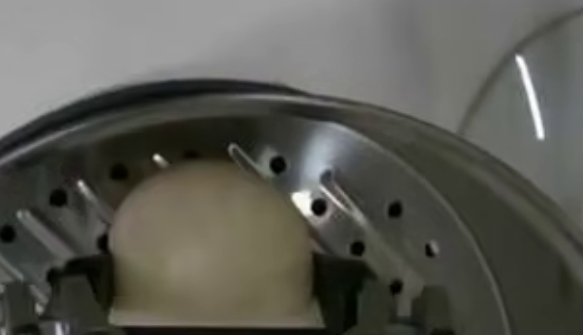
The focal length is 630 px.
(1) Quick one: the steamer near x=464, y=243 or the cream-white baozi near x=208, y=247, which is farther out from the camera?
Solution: The steamer.
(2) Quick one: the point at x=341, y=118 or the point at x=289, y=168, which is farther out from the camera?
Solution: The point at x=289, y=168.
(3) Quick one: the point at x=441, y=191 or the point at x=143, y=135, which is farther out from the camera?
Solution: The point at x=441, y=191.
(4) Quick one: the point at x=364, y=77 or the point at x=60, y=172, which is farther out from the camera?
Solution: The point at x=364, y=77.
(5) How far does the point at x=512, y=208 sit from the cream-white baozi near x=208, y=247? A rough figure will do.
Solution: 10 cm.
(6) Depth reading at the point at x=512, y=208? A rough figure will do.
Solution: 21 cm.
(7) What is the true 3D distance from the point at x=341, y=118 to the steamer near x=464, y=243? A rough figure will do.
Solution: 12 cm.
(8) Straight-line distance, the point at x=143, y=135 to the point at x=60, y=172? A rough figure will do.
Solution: 3 cm.
